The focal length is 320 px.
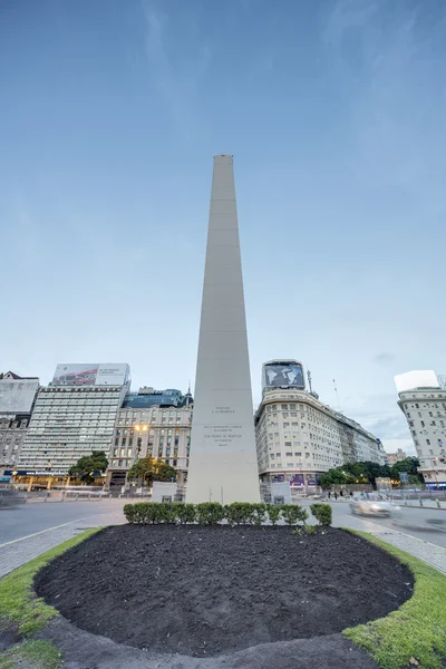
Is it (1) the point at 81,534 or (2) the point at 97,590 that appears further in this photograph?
(1) the point at 81,534

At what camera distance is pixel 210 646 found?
352cm

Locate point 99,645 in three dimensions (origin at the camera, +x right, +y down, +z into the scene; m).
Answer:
(-1.35, 3.39, 3.51)

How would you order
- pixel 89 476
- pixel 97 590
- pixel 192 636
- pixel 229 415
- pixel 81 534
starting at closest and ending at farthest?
pixel 192 636, pixel 97 590, pixel 81 534, pixel 229 415, pixel 89 476

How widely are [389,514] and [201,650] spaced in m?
22.1

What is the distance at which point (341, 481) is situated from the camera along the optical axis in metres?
65.2

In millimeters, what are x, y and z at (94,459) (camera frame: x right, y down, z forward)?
(-24439, 23805, 60938)

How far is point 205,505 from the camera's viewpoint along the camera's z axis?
10.9 metres

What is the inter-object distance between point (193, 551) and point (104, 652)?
160 inches

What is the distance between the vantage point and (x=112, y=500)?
111ft

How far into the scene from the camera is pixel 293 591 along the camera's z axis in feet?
15.8

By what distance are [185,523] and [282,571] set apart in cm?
625

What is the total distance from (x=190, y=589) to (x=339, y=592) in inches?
88.3

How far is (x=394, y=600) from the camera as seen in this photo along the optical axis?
4.77 m

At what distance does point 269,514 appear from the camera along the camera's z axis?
35.2 feet

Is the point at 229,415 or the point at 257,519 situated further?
the point at 229,415

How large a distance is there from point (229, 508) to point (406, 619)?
7.63 m

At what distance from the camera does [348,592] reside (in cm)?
482

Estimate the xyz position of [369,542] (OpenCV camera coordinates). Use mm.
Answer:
(4049, 5742, 8867)

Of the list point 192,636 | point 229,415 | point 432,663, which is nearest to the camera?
point 432,663

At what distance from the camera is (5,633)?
145 inches

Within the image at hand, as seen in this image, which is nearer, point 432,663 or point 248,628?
point 432,663

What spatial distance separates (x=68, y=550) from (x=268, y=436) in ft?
230
